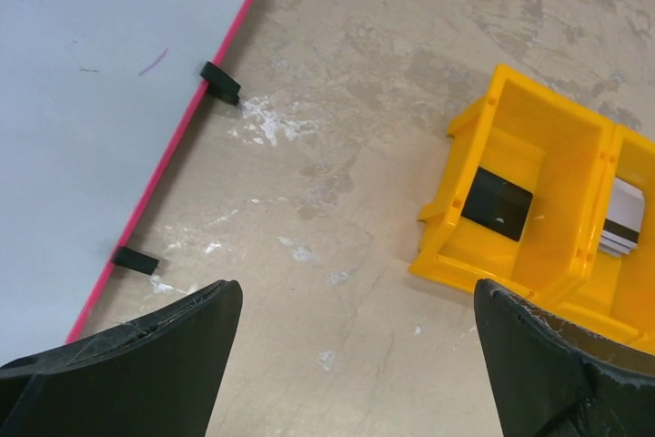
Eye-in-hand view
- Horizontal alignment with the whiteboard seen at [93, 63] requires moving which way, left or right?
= left
